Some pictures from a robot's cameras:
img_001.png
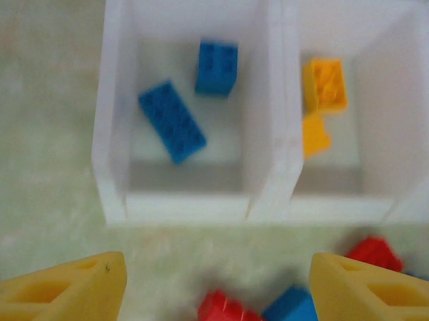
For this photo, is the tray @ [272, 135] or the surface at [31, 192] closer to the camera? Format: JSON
{"estimate": "tray @ [272, 135]"}
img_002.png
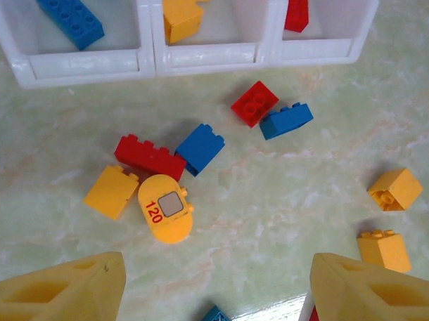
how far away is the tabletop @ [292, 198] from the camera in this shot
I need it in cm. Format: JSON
{"estimate_cm": 30.9}
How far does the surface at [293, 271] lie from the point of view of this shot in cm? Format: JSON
{"estimate_cm": 29.2}
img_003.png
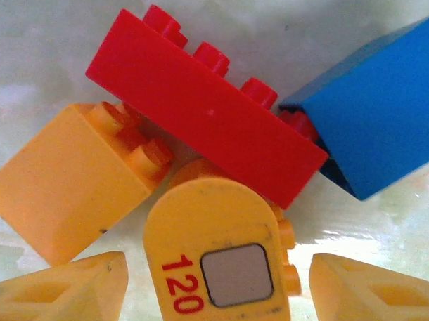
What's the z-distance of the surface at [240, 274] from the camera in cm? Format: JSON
{"estimate_cm": 7.8}
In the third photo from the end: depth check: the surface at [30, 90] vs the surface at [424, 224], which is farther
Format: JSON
{"estimate": "surface at [424, 224]"}
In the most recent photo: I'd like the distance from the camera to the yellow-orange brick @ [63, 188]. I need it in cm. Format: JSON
{"estimate_cm": 7.5}
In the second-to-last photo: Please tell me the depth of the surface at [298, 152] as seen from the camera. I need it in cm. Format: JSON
{"estimate_cm": 32.3}
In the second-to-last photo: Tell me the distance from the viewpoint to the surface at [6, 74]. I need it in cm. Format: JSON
{"estimate_cm": 27.1}
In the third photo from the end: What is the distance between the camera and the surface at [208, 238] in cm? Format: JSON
{"estimate_cm": 24.1}
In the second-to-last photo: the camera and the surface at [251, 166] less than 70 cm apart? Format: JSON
{"estimate": true}
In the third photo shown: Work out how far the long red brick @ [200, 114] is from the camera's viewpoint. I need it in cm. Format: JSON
{"estimate_cm": 7.1}
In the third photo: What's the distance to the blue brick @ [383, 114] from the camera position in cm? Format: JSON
{"estimate_cm": 6.9}
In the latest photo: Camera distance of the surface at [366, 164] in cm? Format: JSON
{"estimate_cm": 7.2}
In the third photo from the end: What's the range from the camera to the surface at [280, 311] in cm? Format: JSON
{"estimate_cm": 22.1}
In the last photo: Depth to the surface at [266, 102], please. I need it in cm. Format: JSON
{"estimate_cm": 7.3}
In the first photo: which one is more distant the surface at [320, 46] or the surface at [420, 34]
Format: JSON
{"estimate": "surface at [320, 46]"}
